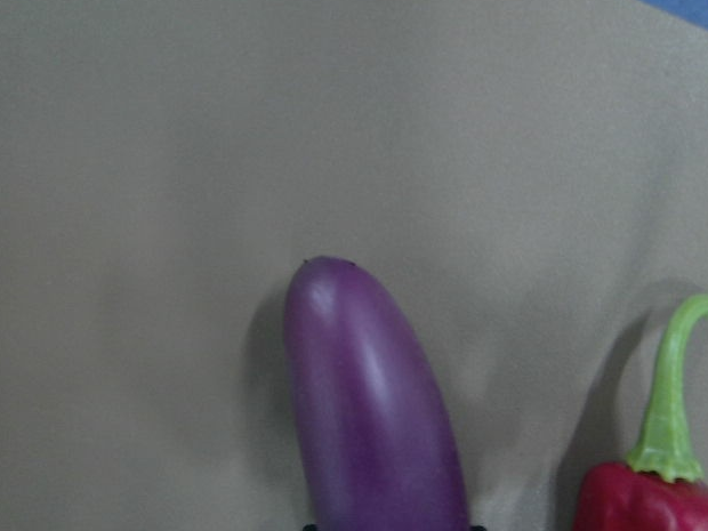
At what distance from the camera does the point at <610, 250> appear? 15.6 centimetres
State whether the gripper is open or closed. The gripper's state can't be determined, because its fingers aren't clearly visible in the photo.
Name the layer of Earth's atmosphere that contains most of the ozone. The stratosphere
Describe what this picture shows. A glossy purple eggplant lies on a plain grayish-brown surface, with part of a red pepper with a curved green stem at the lower right and a bit of blue in the top right corner.
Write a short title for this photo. Eggplant and red pepper
